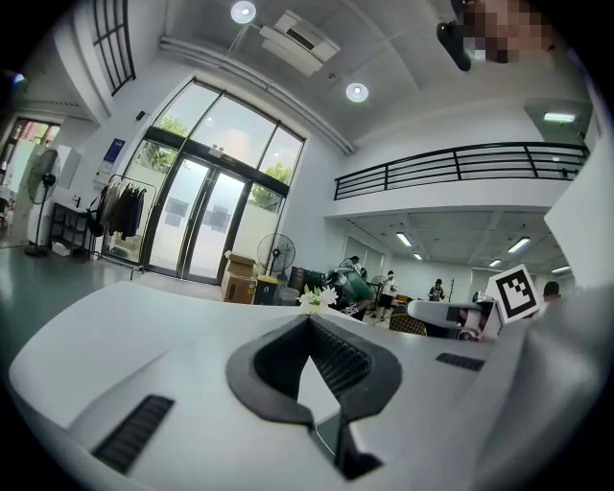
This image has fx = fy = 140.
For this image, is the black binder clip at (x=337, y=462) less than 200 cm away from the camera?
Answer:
not in the image
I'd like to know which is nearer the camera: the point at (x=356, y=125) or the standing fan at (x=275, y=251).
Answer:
the standing fan at (x=275, y=251)
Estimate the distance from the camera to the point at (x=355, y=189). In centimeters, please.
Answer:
354 cm
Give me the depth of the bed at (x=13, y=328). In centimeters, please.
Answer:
not in view
